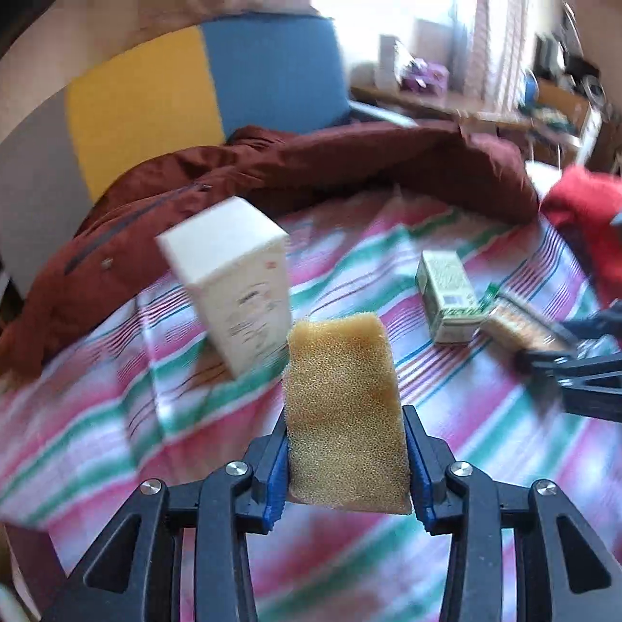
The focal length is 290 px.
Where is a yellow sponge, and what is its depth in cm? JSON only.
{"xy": [348, 456], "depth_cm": 9.3}
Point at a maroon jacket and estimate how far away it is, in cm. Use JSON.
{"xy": [281, 171], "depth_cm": 25.3}
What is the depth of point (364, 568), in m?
0.12
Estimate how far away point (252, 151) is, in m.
0.35
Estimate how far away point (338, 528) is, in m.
0.14
